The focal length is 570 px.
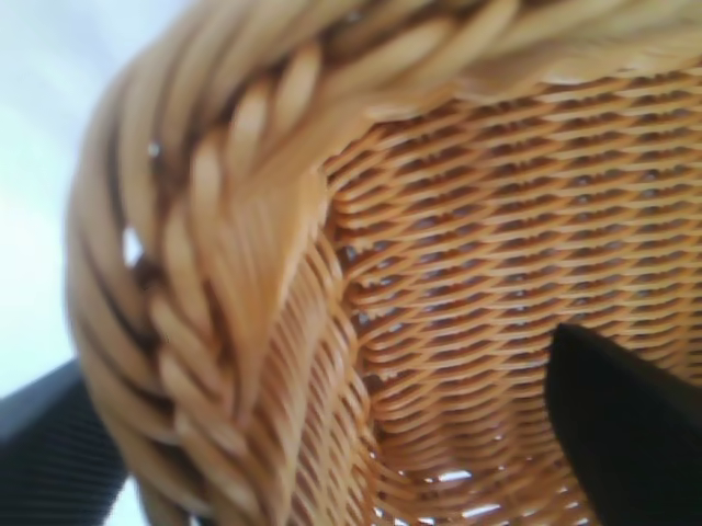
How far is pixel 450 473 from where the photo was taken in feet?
0.619

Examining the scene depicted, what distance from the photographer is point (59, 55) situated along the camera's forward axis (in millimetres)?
139

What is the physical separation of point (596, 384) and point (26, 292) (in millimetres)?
146

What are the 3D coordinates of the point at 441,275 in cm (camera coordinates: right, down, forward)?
(2.4, 0.8, 16.3)

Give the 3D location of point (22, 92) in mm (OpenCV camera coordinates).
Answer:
(-82, -38, 140)

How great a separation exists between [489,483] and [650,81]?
5.27 inches

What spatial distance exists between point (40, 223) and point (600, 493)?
0.147m

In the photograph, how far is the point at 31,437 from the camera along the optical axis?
0.080m

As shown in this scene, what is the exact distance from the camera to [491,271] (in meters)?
0.164

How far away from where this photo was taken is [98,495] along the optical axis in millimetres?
100

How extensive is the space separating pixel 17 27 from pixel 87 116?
0.95 inches

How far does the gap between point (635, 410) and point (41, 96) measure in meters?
0.147

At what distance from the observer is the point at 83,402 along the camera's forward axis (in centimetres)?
9.4

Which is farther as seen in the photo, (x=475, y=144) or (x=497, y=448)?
(x=497, y=448)

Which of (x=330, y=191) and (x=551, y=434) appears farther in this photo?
(x=551, y=434)

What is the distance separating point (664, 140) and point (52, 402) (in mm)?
161

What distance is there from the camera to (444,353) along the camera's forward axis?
0.561 feet

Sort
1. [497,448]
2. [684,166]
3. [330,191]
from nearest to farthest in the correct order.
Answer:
[330,191] → [684,166] → [497,448]

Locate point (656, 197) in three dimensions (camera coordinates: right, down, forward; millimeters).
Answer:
(87, -15, 166)

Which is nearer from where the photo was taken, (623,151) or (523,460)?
(623,151)

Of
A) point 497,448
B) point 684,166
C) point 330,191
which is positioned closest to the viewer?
point 330,191

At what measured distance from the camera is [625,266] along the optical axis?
173mm

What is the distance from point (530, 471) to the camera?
7.54 inches
